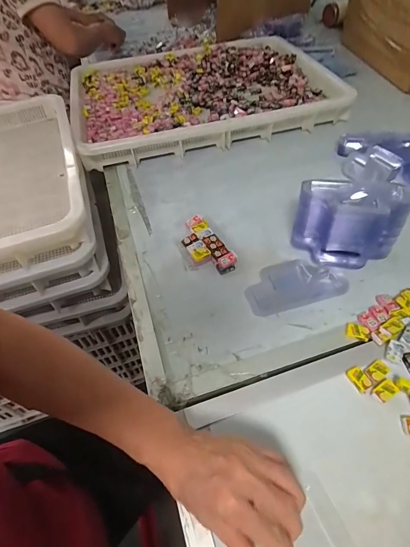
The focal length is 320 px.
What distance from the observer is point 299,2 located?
3.929 ft

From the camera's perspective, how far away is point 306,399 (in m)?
0.368

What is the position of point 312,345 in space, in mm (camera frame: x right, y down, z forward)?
(137, 91, 411)

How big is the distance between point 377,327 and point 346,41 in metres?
1.134

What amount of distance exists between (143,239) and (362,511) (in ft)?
1.498

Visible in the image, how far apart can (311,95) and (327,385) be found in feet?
2.372

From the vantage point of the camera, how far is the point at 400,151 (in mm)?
544

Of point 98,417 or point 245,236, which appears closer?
point 98,417

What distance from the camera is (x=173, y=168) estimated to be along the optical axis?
2.275 ft

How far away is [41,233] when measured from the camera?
472mm

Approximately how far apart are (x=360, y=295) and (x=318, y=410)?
177mm

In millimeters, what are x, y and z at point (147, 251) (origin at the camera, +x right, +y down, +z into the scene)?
(-96, -36, 538)

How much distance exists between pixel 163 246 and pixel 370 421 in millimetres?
373

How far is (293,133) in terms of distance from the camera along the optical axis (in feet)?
2.457

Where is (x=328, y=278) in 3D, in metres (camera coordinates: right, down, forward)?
(0.181, 0.007, 0.472)

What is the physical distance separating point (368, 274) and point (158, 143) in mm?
477

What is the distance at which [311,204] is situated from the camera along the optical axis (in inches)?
17.86

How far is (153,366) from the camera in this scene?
40.5 centimetres

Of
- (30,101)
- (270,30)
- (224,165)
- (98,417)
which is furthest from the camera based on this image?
(270,30)

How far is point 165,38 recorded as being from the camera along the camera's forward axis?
1.132 meters

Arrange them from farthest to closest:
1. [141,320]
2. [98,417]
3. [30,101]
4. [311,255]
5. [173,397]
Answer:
[30,101]
[311,255]
[141,320]
[173,397]
[98,417]

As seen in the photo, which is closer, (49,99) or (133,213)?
(133,213)

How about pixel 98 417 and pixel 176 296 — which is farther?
pixel 176 296
